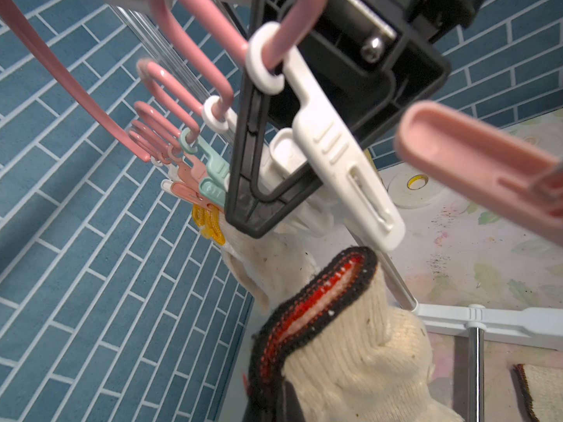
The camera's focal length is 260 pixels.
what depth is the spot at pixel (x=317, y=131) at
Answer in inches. 3.6 inches
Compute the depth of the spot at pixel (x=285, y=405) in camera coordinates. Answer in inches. 2.8 inches
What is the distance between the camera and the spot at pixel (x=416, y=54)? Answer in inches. 4.0 inches
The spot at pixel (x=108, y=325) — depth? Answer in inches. 16.8 inches
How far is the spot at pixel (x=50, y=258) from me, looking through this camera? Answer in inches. 15.4 inches
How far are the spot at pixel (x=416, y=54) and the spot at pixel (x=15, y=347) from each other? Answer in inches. 20.7 inches
